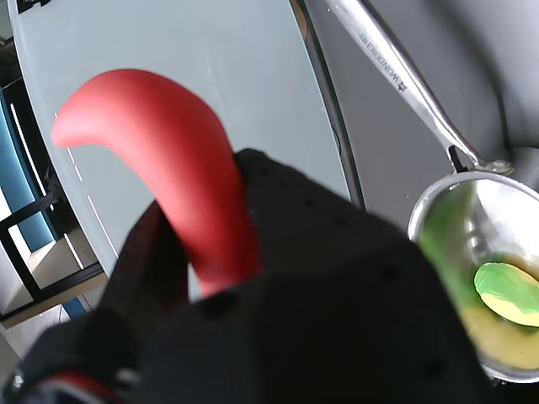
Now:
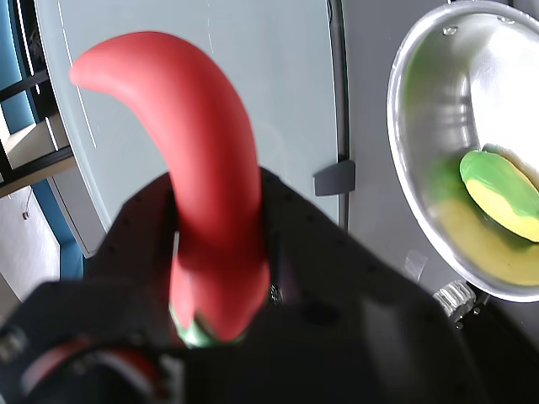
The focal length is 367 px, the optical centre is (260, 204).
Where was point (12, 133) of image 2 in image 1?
[32, 251]
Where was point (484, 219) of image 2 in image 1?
[499, 319]
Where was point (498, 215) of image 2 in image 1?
[509, 315]
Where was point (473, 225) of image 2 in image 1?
[490, 326]
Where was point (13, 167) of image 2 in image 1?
[40, 287]
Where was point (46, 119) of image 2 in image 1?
[65, 235]
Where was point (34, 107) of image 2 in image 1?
[52, 225]
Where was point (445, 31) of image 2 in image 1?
[451, 188]
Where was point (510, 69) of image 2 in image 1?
[510, 190]
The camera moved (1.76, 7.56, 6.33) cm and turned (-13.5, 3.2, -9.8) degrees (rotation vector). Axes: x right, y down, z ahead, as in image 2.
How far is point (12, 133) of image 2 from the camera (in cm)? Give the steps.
In image 1: (32, 251)
Lens distortion: too large to triangulate
Depth by eye ≈ 278.0 cm
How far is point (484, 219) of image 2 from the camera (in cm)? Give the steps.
In image 1: (499, 319)
Lens distortion: too large to triangulate
Depth by eye ≈ 28.6 cm
